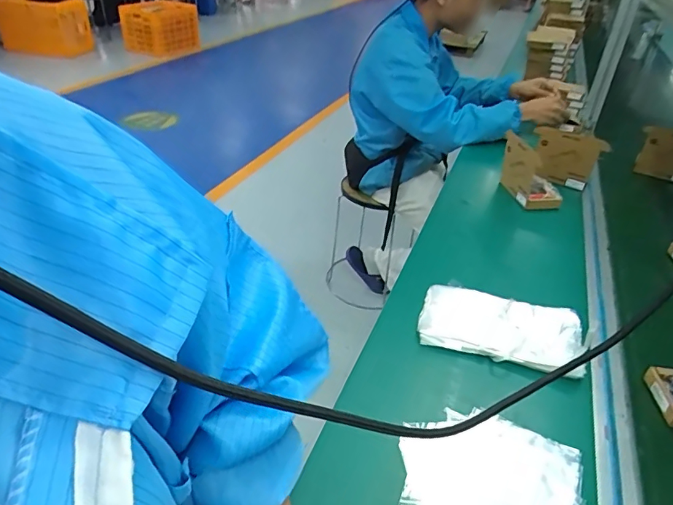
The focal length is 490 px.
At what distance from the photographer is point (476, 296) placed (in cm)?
75.2

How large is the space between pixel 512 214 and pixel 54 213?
3.282 ft

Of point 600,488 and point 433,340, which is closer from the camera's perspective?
point 600,488

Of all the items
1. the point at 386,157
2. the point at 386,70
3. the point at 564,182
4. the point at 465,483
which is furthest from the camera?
the point at 386,157

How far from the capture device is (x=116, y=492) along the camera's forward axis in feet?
0.493

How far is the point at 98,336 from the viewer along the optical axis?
156mm

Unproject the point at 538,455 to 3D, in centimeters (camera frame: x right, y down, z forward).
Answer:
(22.8, 22.8, 54.8)

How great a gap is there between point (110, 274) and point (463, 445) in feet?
1.614

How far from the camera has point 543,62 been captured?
1.794 metres

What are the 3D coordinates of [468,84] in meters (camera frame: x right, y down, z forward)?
(0.434, -0.551, 1.597)

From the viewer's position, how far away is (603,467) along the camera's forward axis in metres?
0.543

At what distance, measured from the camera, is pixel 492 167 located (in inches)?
45.15

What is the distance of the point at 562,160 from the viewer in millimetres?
1128

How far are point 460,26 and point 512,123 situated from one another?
0.301 meters

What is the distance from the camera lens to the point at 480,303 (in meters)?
0.737

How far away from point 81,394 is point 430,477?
0.447 meters

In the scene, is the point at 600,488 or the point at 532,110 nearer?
the point at 600,488

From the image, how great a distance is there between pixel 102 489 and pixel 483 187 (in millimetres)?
1050

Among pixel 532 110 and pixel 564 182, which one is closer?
pixel 564 182

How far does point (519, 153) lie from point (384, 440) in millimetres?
715

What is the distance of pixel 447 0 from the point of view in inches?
49.88

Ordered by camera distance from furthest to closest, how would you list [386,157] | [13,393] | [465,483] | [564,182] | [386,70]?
[386,157], [386,70], [564,182], [465,483], [13,393]

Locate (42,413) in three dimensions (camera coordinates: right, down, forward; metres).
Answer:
(-0.091, 0.049, 0.150)
